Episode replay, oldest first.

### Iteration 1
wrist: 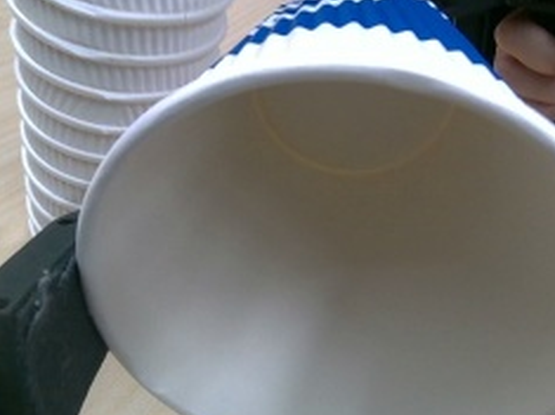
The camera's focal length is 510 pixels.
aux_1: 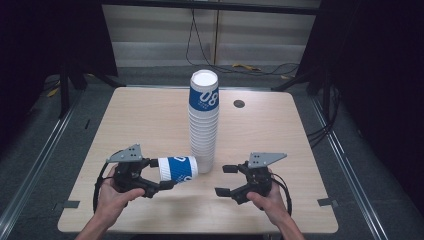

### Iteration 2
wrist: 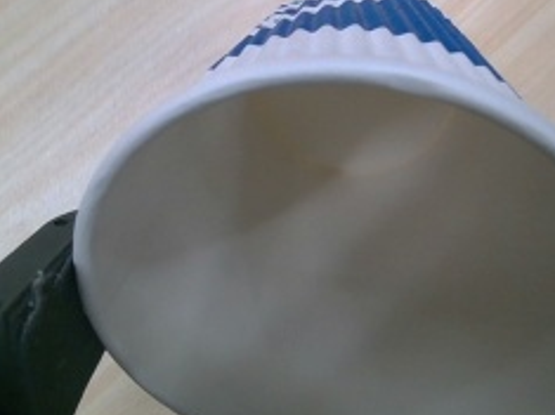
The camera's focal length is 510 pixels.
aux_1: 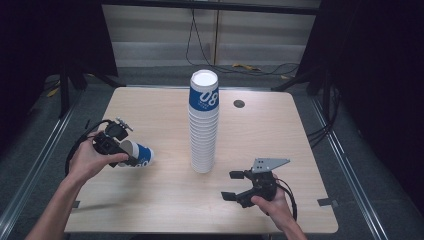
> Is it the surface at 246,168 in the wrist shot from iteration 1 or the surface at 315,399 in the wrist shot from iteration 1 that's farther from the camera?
The surface at 246,168 in the wrist shot from iteration 1.
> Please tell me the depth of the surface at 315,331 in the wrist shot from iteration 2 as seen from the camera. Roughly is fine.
10 centimeters.
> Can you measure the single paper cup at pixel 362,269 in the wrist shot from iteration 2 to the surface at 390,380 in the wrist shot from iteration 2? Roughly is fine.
2 centimeters.
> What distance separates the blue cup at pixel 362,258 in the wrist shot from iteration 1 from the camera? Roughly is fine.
12 centimeters.
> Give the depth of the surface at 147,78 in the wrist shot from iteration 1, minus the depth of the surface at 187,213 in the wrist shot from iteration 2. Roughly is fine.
8 centimeters.
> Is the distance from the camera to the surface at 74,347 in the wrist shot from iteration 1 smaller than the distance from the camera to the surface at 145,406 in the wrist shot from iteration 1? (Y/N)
Y.
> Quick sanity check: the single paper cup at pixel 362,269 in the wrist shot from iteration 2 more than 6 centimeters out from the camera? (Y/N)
Y.
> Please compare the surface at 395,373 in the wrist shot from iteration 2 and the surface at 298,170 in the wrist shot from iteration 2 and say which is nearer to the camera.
The surface at 395,373 in the wrist shot from iteration 2.
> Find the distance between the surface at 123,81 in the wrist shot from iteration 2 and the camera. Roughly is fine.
18 centimeters.
